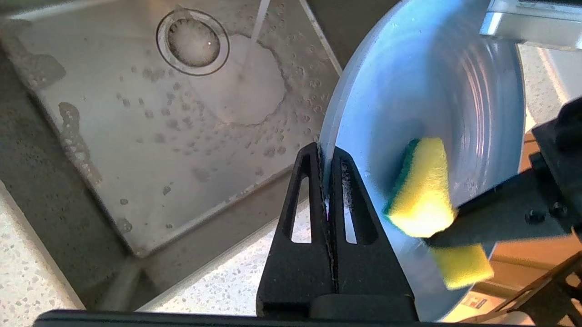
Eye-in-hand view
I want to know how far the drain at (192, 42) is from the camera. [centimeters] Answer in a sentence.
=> The drain at (192, 42) has a depth from the camera of 48.0 cm.
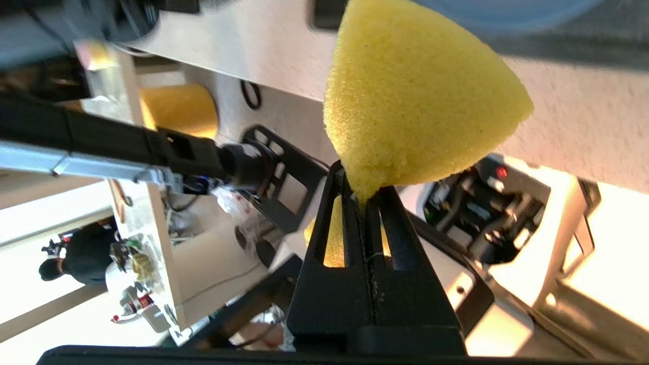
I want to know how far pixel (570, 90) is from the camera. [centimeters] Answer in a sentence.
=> Pixel (570, 90) has a depth from the camera of 31.0 cm.
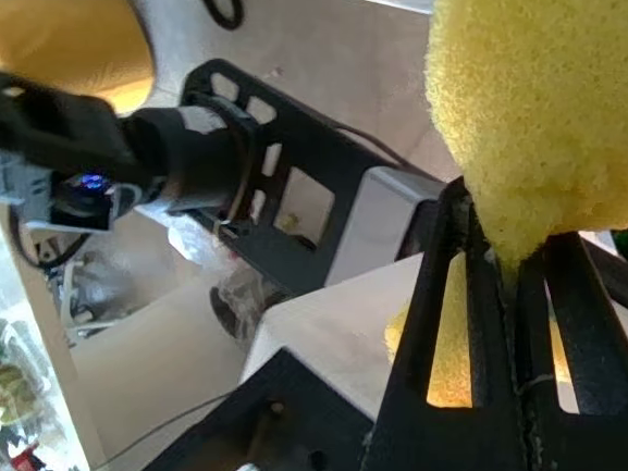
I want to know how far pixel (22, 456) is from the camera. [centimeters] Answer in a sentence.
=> Pixel (22, 456) has a depth from the camera of 167.7 cm.
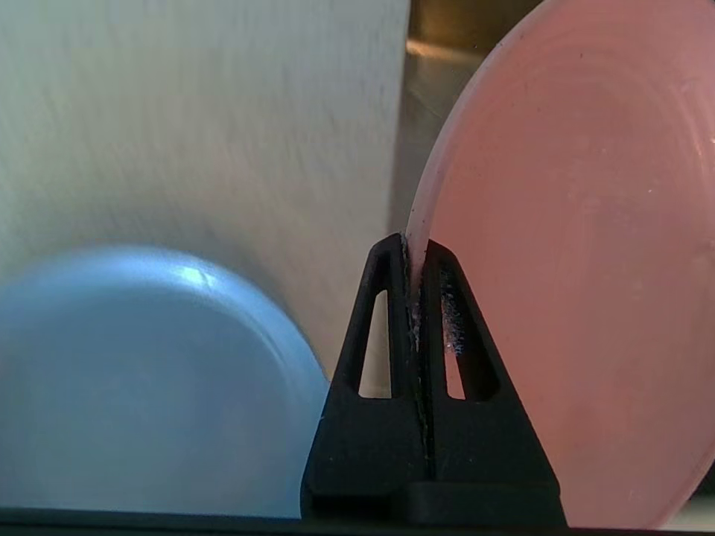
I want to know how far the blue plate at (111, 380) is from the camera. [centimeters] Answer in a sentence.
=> The blue plate at (111, 380) has a depth from the camera of 25.7 cm.
